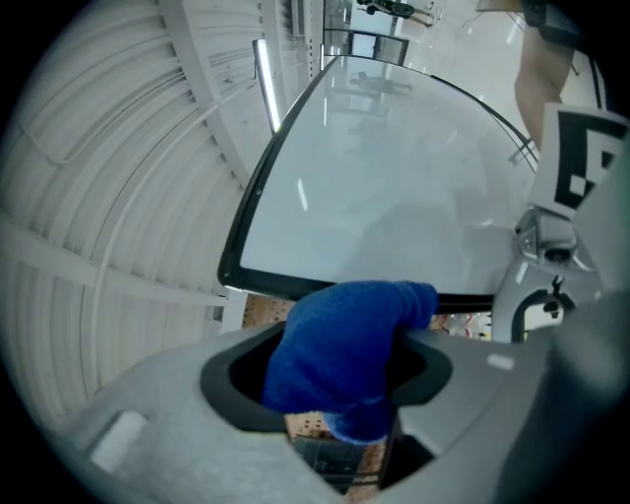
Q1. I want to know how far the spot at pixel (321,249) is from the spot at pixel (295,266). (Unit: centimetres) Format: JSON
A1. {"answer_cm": 2.5}

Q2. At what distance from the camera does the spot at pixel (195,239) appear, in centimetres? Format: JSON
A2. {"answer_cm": 113.2}

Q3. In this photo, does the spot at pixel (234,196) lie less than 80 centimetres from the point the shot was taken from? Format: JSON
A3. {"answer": false}

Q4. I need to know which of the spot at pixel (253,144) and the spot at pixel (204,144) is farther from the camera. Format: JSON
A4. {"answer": "spot at pixel (253,144)"}

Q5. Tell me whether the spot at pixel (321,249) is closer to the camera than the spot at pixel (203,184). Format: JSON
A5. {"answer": true}

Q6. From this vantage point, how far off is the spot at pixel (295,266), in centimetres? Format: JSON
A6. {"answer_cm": 11.9}

